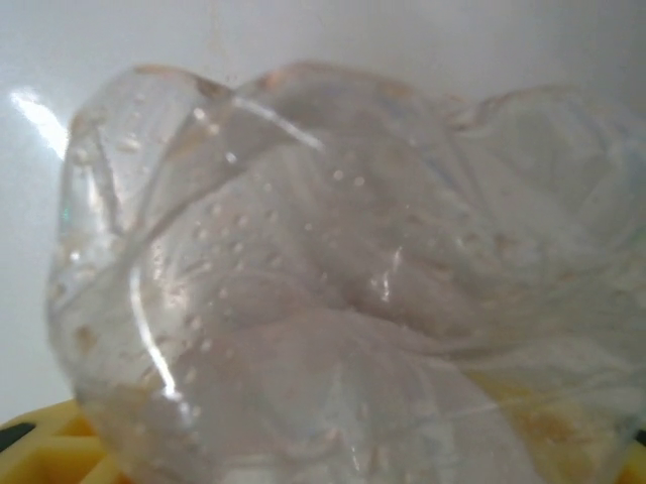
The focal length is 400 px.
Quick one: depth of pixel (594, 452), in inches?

approx. 2.2 inches

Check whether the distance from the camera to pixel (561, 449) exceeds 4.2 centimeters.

yep

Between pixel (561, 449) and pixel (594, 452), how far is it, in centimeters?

approx. 0.4 centimeters

